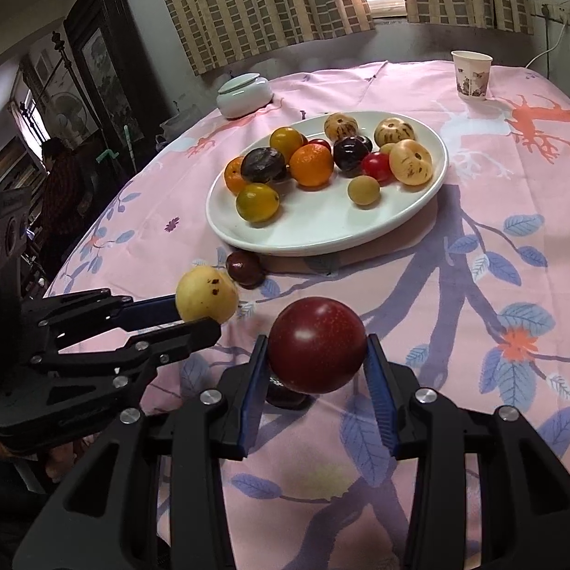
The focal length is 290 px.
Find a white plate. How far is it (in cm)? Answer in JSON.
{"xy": [319, 222], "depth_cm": 25.4}
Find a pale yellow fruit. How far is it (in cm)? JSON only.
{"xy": [206, 293], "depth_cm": 15.0}
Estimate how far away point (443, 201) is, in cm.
23.9
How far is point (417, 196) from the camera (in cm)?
23.9
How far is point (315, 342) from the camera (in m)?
0.099
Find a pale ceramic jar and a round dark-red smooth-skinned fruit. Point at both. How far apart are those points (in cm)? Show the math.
Pale ceramic jar: at (244, 95), depth ≈ 53.9 cm
Round dark-red smooth-skinned fruit: at (316, 349), depth ≈ 9.9 cm
Offset across the image ≈ 45.8 cm
Depth offset = 53.9 - 9.9 = 44.0 cm
Straight-line distance = √(offset across the image² + depth offset²) = √(45.8² + 44.0²) = 63.5 cm
